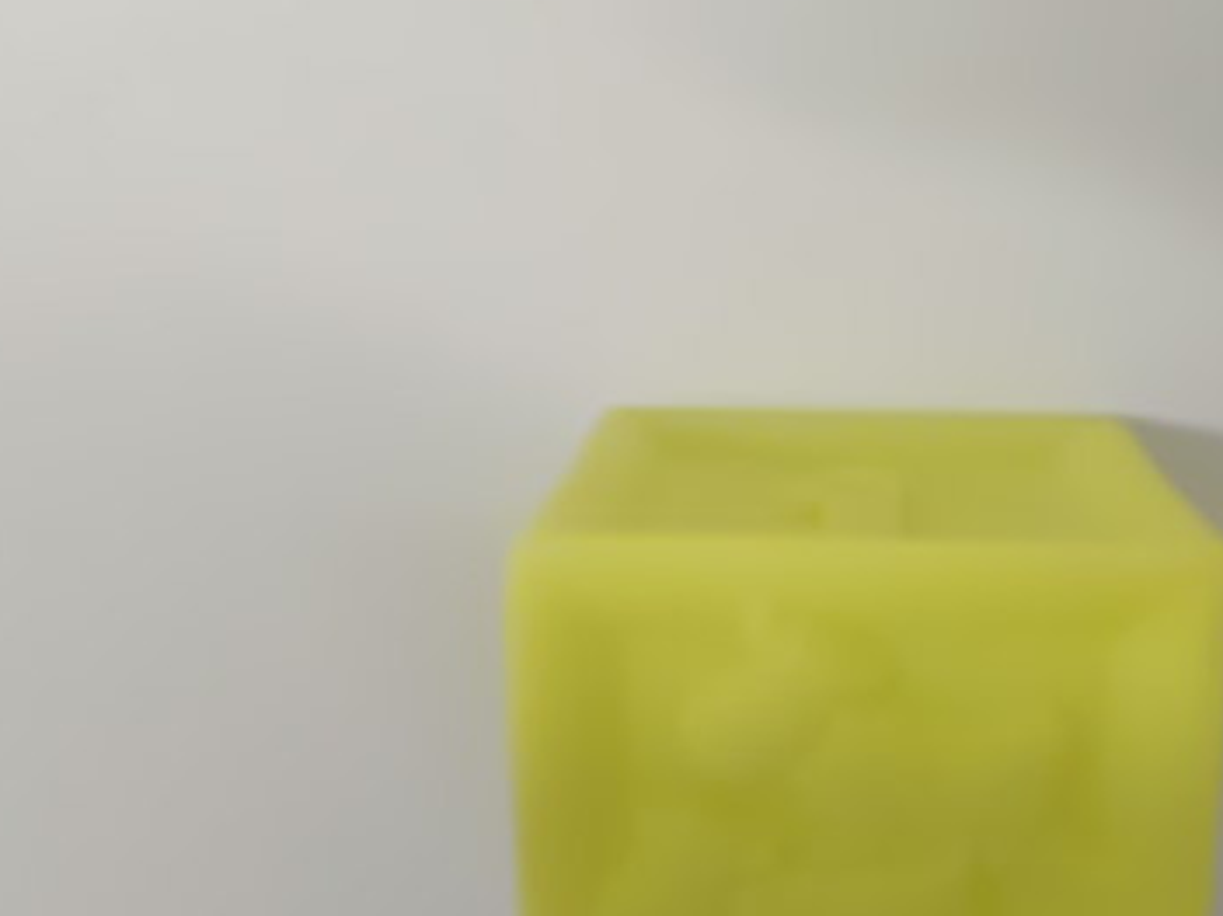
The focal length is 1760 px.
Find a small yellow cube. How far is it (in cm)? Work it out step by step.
Position in the image: (872, 677)
Edges: (520, 797), (1217, 797)
Apparent size = 1217 - 520 = 697 px
Real size ~ 5.4 cm
Distance from the camera = focal length * real size / apparent size = 1760 * 5.4 / 697 = 13.6 cm
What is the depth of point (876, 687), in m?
0.13
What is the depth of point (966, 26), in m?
0.17
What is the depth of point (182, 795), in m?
0.19
